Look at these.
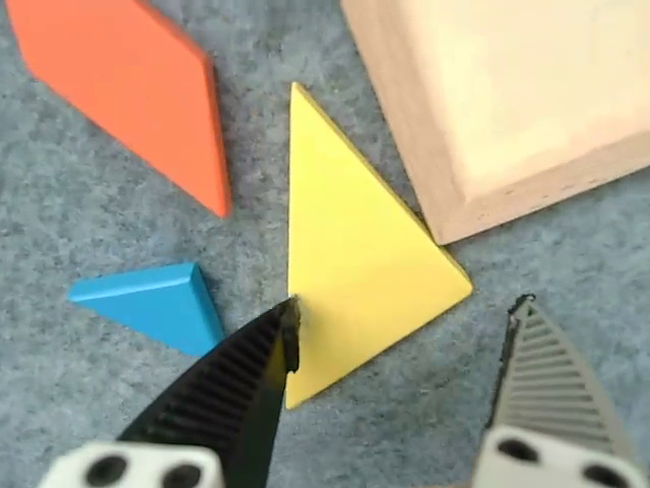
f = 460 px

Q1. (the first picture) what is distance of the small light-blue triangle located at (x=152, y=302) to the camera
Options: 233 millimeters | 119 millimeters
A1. 119 millimeters

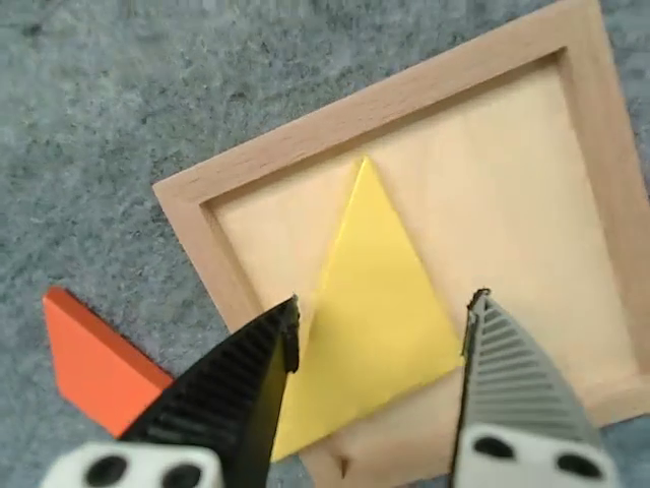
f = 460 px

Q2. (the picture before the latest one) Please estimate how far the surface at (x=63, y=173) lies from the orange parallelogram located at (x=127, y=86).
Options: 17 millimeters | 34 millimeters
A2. 34 millimeters

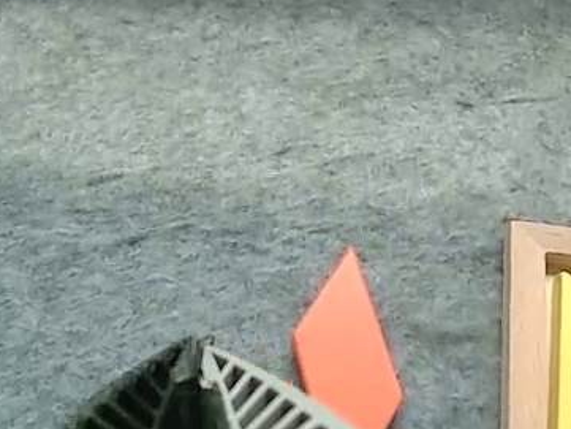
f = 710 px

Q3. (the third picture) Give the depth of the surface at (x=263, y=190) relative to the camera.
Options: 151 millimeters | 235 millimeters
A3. 235 millimeters

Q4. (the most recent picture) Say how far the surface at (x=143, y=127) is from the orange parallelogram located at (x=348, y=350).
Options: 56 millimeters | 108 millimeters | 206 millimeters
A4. 108 millimeters

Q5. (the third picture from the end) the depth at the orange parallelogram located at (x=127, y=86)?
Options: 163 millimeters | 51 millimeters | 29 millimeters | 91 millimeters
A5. 91 millimeters

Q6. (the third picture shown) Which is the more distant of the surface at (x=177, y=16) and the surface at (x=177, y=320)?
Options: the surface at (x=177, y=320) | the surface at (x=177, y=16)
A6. the surface at (x=177, y=16)

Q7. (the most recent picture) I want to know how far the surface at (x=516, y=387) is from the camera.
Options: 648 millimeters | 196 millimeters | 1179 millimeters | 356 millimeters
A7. 196 millimeters

